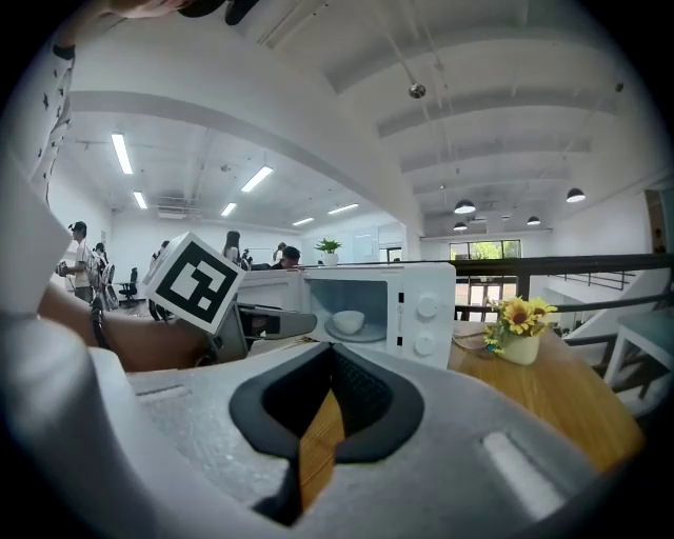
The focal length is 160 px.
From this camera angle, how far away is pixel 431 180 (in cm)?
377.3

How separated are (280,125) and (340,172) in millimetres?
892

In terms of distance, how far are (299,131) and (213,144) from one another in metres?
2.45

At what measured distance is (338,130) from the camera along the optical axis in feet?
5.74

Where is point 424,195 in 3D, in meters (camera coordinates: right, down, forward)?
(2.773, -2.233, 4.331)

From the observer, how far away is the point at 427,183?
3939 millimetres

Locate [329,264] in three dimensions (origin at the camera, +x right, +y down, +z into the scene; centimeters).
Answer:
(-2.3, -0.9, 56.8)

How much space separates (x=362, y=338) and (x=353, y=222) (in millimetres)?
5288

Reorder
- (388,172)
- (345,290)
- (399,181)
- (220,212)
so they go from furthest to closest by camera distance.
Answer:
(220,212) → (399,181) → (388,172) → (345,290)

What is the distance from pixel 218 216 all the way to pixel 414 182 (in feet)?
21.32

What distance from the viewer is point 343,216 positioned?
5561mm

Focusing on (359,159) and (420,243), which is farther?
(420,243)

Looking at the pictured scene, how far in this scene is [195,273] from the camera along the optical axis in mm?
104

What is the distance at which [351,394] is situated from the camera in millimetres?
80

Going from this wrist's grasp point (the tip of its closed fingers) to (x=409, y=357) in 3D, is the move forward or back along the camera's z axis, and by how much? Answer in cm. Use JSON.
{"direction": "forward", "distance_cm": 18.8}

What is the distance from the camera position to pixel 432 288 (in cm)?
26.5

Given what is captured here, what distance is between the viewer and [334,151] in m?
1.70

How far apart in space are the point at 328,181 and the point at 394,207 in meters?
1.95

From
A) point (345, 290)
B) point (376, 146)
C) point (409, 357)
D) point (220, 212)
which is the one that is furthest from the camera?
point (220, 212)

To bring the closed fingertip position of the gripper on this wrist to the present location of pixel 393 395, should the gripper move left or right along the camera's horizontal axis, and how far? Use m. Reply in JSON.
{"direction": "right", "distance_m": 0.030}

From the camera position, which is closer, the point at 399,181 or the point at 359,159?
the point at 359,159

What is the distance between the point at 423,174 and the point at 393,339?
4714 millimetres

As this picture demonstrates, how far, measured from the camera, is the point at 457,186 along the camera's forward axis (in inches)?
142.94

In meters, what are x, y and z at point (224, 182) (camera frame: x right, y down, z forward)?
(-2.947, -2.254, 3.458)

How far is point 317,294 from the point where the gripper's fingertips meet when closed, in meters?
0.50

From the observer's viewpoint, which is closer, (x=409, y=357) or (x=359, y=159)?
(x=409, y=357)

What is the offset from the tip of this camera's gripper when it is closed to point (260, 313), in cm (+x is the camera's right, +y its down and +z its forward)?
(-6.7, -0.8, 3.9)
